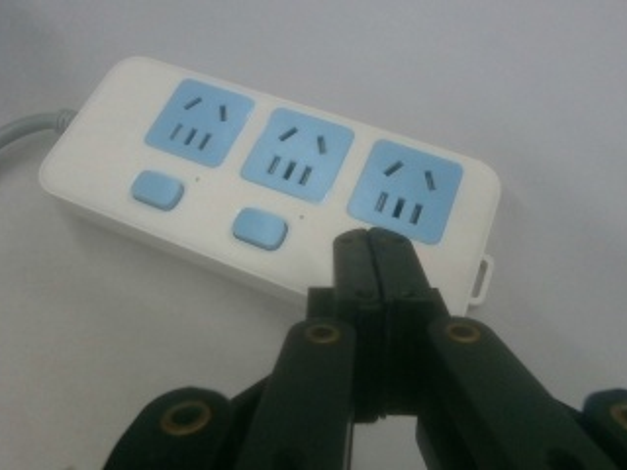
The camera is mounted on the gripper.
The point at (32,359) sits 16.9 cm from the camera.
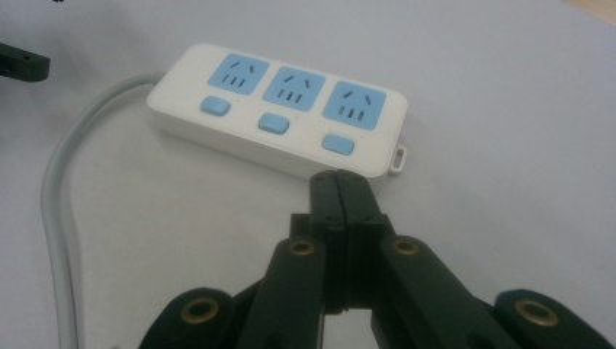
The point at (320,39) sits 28.1 cm from the camera.
